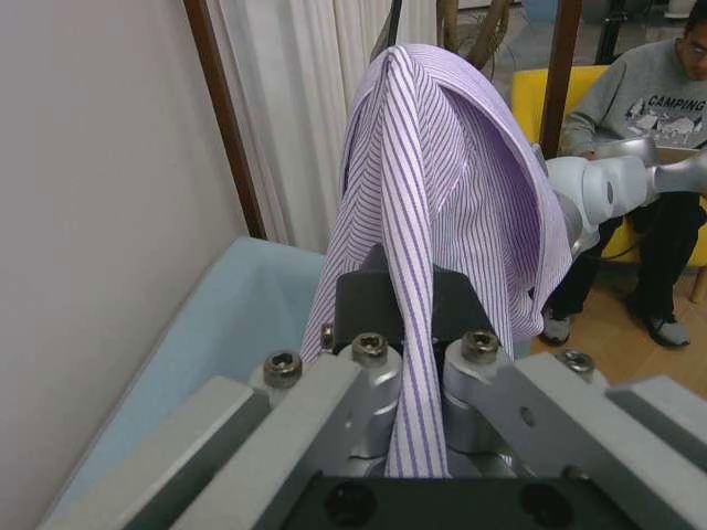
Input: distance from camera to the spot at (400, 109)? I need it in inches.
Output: It's roughly 7.1 inches from the lens.
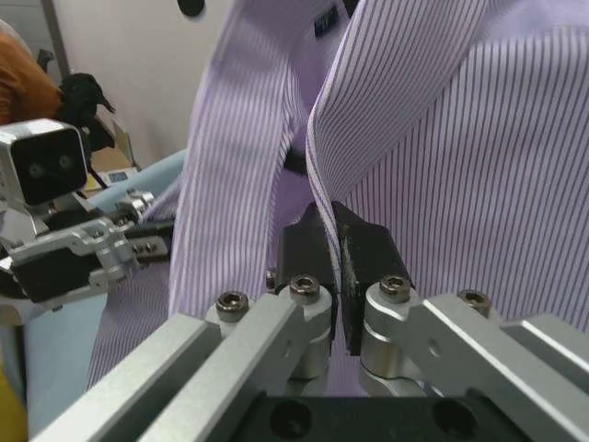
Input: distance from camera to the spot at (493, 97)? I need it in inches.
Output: It's roughly 7.5 inches from the lens.
